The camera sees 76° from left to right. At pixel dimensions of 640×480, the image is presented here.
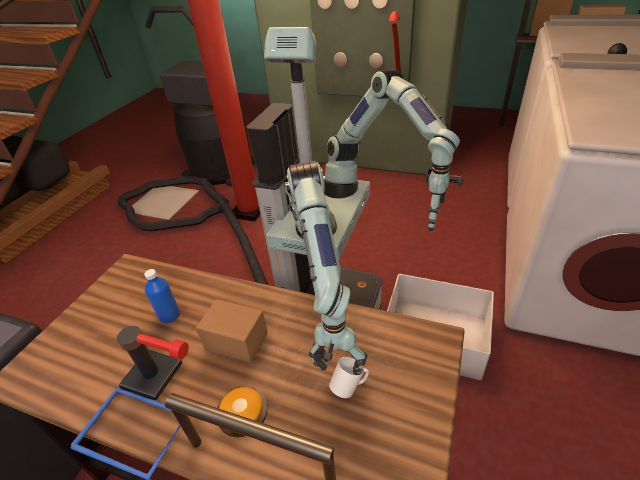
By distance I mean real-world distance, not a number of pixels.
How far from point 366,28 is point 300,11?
54.5cm

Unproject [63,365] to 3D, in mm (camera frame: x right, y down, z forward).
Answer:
(-862, 422, 1380)

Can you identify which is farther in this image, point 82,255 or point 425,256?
point 82,255

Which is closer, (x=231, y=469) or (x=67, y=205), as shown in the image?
(x=231, y=469)

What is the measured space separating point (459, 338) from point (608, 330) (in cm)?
121.5

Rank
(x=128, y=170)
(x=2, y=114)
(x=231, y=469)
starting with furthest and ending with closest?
(x=128, y=170), (x=2, y=114), (x=231, y=469)

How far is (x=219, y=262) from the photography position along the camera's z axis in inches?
114.77

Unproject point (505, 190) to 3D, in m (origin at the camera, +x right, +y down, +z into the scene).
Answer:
(1.513, -0.404, 3.350)

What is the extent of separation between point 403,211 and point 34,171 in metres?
2.938

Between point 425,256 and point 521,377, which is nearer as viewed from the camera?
point 521,377

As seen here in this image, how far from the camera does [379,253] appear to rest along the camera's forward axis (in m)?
2.867

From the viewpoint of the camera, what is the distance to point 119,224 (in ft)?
11.058

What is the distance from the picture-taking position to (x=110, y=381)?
4.326 ft

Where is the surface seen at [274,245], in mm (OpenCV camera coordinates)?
(-194, 23, 1747)

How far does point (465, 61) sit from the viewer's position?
14.476 ft

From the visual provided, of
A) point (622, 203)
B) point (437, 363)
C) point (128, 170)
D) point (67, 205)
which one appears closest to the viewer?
point (437, 363)

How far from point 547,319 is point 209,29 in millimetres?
2496

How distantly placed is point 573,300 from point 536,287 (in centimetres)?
18.0

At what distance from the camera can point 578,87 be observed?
2009mm

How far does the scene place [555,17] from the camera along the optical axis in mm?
2917

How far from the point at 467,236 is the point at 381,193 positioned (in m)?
0.825

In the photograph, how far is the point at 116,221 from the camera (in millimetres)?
3407

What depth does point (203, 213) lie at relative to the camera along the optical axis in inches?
129.19
